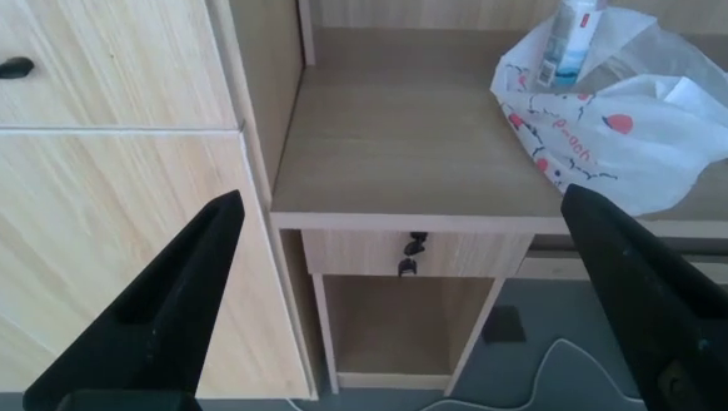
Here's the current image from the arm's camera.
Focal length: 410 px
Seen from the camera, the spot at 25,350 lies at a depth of 72.9 centimetres.
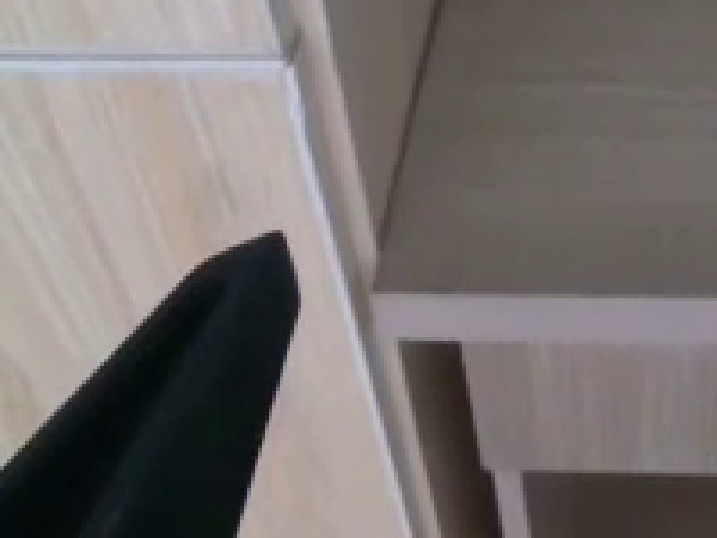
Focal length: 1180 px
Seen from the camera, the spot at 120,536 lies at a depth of 9.3 centimetres.
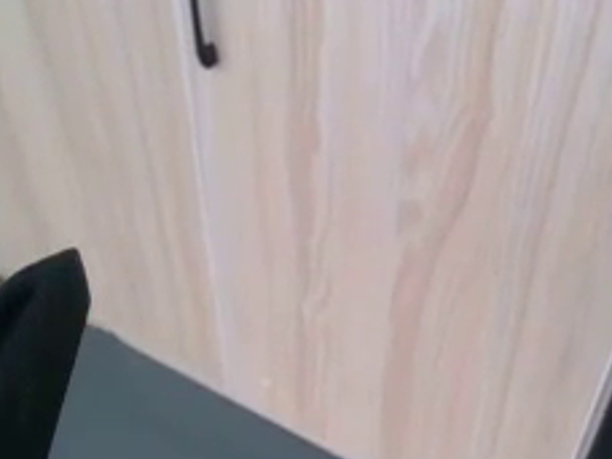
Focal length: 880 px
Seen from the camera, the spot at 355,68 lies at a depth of 70.6 centimetres.
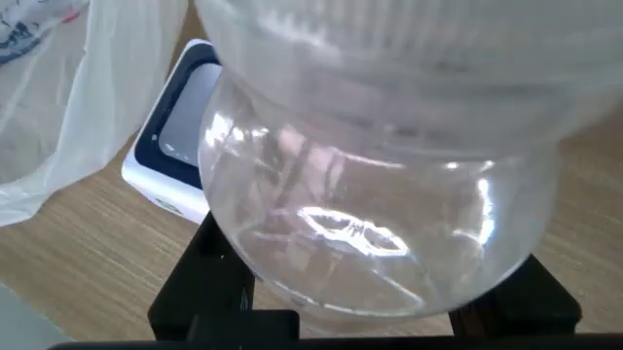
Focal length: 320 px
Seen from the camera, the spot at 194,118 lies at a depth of 19.1 centimetres.
